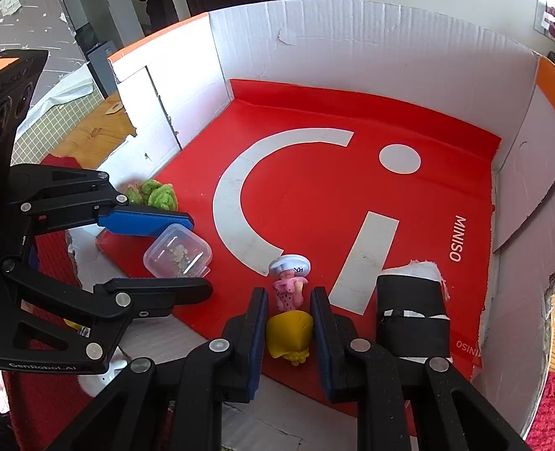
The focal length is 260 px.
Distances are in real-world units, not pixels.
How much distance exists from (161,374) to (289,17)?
23.8 cm

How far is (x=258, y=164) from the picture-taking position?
0.19 meters

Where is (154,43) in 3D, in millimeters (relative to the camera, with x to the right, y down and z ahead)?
(-98, -144, 151)

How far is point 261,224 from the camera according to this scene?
16.1 centimetres

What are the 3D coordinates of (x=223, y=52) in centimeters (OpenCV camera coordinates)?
(-5.5, -16.9, 21.0)

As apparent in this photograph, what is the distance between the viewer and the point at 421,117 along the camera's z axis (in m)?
0.17

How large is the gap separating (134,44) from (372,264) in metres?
0.22

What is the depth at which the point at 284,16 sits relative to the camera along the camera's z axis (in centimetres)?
16.1

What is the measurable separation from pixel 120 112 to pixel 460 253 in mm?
480

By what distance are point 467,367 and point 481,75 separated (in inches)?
7.04

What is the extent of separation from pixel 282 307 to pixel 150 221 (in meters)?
0.09

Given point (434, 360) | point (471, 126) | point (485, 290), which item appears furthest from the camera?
point (471, 126)

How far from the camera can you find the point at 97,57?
159.9 cm

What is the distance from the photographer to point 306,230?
15.3 centimetres

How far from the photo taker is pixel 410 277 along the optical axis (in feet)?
0.33

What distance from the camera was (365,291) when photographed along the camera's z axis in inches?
4.87

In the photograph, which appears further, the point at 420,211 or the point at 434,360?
the point at 420,211

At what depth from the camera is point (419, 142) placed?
0.18m

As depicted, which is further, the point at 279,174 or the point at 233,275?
the point at 279,174

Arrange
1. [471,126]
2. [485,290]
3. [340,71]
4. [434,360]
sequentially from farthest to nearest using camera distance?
1. [340,71]
2. [471,126]
3. [485,290]
4. [434,360]

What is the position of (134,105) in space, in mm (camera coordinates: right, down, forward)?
(-113, -95, 167)

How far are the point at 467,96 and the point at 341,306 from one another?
169 mm
